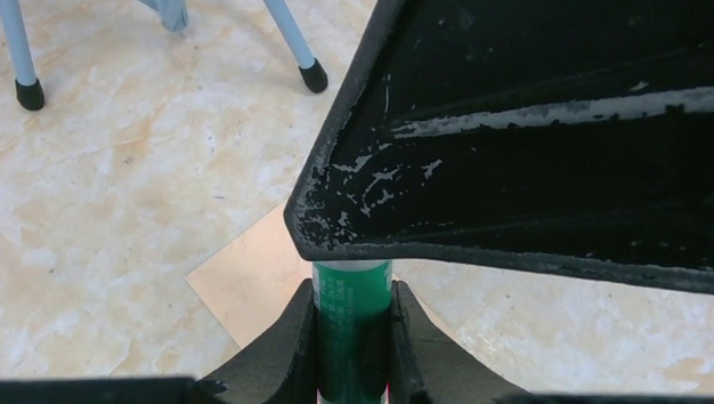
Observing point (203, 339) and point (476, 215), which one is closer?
point (476, 215)

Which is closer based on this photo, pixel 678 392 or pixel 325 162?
pixel 325 162

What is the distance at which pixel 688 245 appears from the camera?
0.062 meters

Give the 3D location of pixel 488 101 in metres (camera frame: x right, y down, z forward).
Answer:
(0.019, -0.015, 0.073)

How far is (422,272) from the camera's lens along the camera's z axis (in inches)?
13.74

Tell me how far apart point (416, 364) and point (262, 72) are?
38.8cm

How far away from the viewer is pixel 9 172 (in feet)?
1.283

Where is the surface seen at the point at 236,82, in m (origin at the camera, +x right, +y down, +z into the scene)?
(-0.104, -0.103, 0.432)

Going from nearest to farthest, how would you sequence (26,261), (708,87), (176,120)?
(708,87) → (26,261) → (176,120)

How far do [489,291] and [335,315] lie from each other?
0.821 ft

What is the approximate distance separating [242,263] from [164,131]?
13.9 cm

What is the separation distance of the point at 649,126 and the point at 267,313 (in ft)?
0.987

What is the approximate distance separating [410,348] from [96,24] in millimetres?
489

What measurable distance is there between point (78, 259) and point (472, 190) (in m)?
0.356

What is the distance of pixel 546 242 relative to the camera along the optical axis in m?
0.075

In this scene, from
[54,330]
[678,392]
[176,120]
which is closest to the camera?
[678,392]

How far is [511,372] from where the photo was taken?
12.46 inches

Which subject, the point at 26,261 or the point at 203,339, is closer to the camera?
the point at 203,339

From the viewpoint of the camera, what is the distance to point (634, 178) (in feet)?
0.221

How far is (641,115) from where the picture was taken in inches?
2.41

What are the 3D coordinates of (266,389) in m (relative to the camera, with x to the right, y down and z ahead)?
(-0.014, 0.029, 0.074)

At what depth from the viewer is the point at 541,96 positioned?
0.224 ft

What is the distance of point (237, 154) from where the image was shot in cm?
39.8
